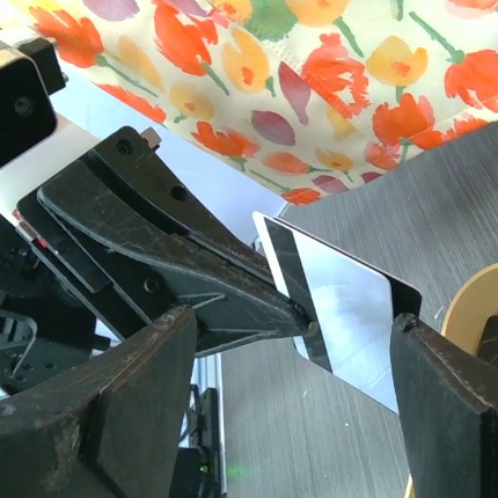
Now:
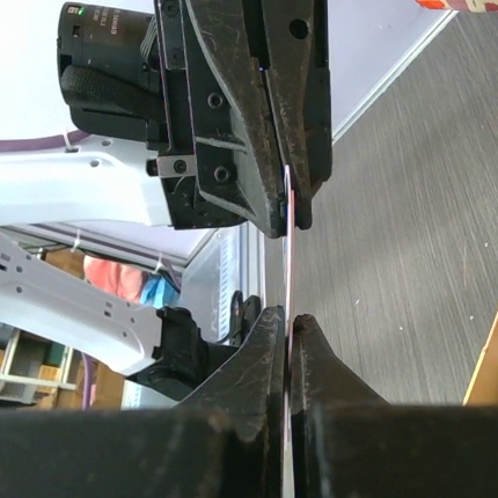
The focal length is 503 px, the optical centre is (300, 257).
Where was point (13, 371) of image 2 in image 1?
hidden
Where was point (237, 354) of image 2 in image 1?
on the gripper
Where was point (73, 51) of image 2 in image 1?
moved
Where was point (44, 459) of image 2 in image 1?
on the gripper
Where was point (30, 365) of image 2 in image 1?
hidden
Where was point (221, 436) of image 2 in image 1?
on the gripper
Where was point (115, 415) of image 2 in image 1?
on the gripper
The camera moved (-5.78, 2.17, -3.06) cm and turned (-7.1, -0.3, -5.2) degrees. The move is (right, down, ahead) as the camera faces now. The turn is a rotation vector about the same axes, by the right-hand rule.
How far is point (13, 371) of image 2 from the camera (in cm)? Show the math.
Same point in image 1: hidden, so can't triangulate
Estimated depth ~ 348.2 cm
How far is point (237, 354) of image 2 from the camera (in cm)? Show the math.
Same point in image 1: it moves with the camera, so can't triangulate
Estimated depth ~ 10.5 cm
